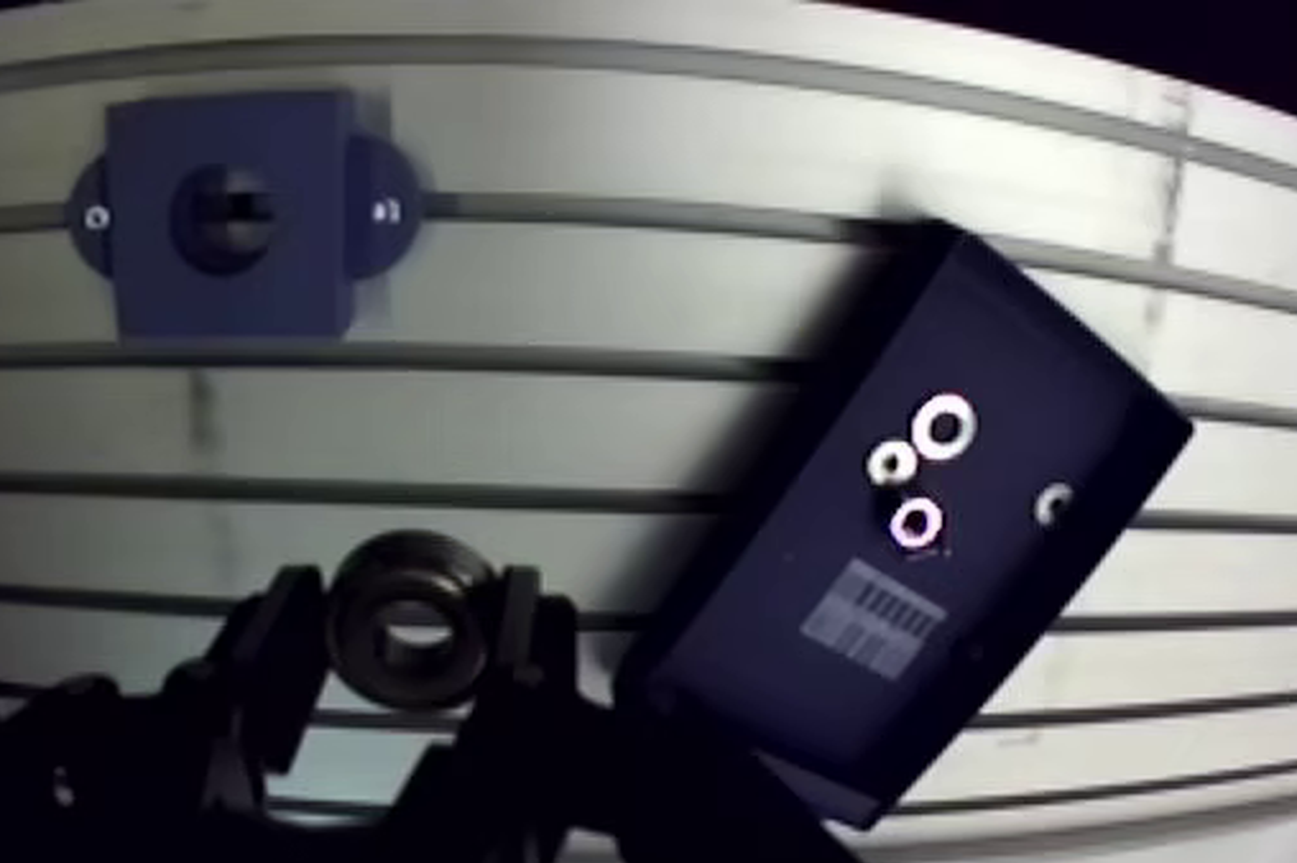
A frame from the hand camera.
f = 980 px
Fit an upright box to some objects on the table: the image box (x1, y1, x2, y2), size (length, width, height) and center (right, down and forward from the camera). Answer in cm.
- blue block with hole: [66, 89, 421, 340], [11.5, 7.5, 2.6], [-12.7, -7.0, 27.9] cm

